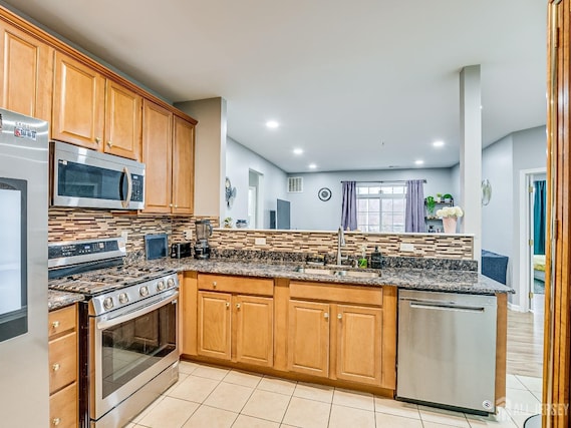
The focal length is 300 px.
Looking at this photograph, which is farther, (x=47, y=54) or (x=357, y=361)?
(x=357, y=361)

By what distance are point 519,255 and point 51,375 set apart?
541 centimetres

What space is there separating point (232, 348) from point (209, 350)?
0.72 feet

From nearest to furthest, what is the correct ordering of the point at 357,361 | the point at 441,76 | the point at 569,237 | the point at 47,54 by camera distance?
the point at 569,237 < the point at 47,54 < the point at 357,361 < the point at 441,76

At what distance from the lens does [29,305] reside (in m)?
1.30

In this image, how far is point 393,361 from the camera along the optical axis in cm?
219

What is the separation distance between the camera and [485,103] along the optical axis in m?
3.46

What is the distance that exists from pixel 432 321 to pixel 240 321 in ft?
4.74

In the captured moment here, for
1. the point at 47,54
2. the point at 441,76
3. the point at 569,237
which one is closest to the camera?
the point at 569,237

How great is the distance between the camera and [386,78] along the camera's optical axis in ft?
9.29

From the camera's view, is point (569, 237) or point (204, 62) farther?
point (204, 62)

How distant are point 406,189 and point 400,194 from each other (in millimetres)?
201

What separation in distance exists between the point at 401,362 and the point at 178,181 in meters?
2.51

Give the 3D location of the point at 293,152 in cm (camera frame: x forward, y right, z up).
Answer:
(610, 16, 122)

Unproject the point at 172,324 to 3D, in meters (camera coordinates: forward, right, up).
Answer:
(2.39, -0.90, -0.87)

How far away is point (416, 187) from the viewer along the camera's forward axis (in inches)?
303

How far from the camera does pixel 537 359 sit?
2913 millimetres

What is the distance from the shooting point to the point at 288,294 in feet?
7.88

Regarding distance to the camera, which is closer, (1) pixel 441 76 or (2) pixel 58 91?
(2) pixel 58 91

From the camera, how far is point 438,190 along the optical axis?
7.66 m

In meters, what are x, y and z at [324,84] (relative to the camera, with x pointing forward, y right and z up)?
(2.96, 0.38, 1.26)

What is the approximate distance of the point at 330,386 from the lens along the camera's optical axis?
94.3 inches

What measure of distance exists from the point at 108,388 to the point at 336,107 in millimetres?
3349
